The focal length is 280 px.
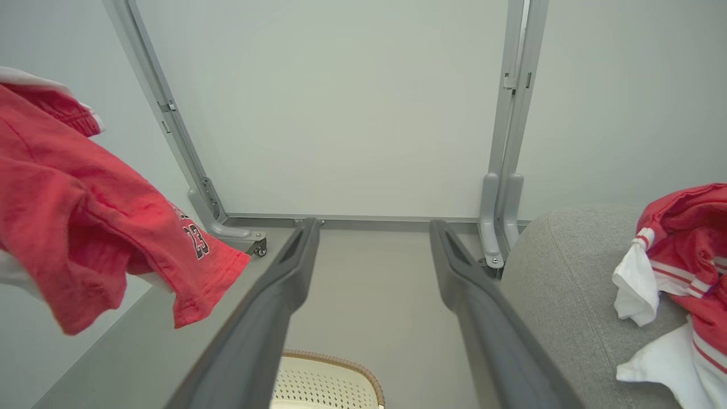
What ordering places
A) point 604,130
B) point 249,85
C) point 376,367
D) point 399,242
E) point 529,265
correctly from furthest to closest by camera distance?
point 399,242 > point 249,85 > point 604,130 > point 376,367 > point 529,265

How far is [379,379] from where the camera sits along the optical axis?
1.902ft

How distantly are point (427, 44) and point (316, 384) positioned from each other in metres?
0.766

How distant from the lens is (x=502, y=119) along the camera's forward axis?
0.716 m

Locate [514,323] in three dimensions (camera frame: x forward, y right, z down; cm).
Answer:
(6.6, 3.6, 2.9)

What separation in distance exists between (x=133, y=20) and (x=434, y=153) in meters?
0.888

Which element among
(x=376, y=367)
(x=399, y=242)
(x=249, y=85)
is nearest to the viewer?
(x=376, y=367)

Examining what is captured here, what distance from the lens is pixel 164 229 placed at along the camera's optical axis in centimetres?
19.1

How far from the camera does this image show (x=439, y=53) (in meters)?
0.663

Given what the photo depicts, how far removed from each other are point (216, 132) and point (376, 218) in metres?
0.594

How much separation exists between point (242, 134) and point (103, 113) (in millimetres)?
337

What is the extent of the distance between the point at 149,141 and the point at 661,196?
1.392 meters

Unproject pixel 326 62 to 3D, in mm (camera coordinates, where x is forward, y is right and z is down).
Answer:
(721, -96, -366)

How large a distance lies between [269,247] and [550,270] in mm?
849

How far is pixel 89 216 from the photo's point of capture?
15.6 centimetres

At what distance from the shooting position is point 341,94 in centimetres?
75.8

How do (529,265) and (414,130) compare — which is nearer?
(529,265)

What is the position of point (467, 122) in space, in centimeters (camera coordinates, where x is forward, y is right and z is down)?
(73.6, 27.5, -21.2)

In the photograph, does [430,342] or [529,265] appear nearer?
[529,265]

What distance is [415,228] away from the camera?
3.186ft

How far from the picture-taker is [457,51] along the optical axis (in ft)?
2.143

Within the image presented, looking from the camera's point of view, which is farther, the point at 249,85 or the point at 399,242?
the point at 399,242

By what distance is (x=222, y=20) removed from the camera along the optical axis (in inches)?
28.03
